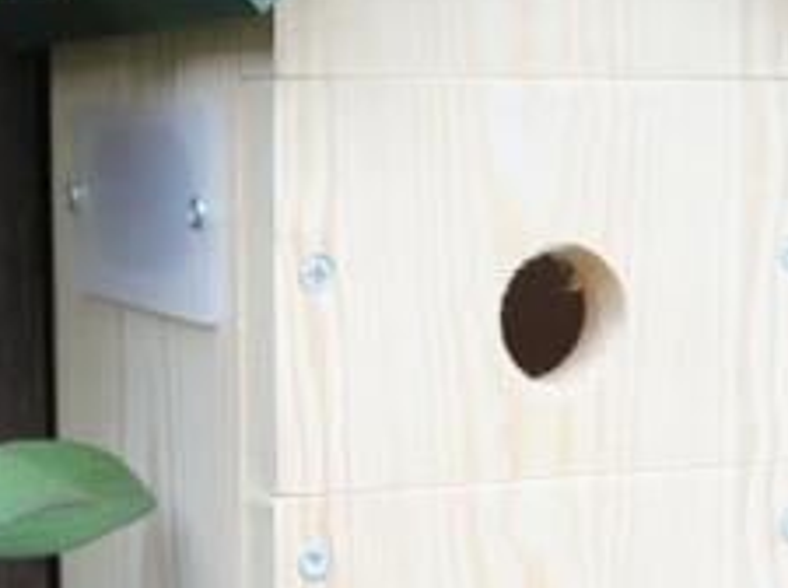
Width of the round entrance hole near [558, 309] please. In m, please.
0.030 metres
need width of the silver metal plate near [152, 208]
In m, please.
0.051 metres
What's the camera depth reading for the silver metal plate near [152, 208] (m)?
0.798 metres
The pine wood panel near [516, 201] is how far from the camera (m)?
0.756 metres
